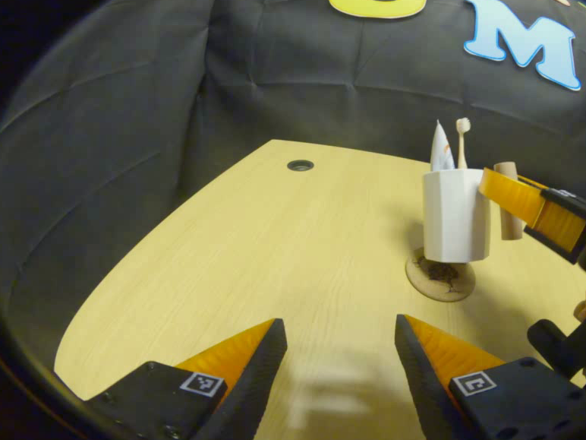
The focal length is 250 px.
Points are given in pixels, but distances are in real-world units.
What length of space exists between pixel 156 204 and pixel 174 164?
18.4 centimetres

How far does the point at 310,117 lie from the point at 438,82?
411 millimetres

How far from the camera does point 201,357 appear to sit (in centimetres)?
9.9

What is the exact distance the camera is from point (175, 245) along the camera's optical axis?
0.341 m

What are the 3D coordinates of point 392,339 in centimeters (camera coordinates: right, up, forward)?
(9.8, -14.5, 21.0)

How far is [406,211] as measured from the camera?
385mm

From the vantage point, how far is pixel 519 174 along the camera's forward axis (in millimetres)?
485

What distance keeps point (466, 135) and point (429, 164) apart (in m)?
0.177

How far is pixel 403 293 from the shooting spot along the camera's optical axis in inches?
10.09

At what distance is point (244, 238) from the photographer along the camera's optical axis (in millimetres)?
350

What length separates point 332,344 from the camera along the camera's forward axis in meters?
0.214

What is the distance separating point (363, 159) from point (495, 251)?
1.269ft

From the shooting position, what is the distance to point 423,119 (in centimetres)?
55.6

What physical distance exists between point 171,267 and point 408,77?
73.9 cm

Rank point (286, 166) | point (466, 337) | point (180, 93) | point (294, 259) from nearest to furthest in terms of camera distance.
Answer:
point (466, 337) → point (294, 259) → point (286, 166) → point (180, 93)

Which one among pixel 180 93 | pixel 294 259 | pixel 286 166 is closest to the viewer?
pixel 294 259

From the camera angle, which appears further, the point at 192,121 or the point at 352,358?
the point at 192,121

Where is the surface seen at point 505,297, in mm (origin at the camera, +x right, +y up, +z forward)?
(282, -127, 217)

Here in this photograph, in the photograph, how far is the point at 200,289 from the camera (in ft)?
0.908

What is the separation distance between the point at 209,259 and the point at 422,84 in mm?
695

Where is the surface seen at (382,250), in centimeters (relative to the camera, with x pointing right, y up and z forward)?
(12.4, -4.9, 31.7)

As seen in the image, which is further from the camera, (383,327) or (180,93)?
(180,93)

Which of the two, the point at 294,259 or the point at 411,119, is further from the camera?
the point at 411,119
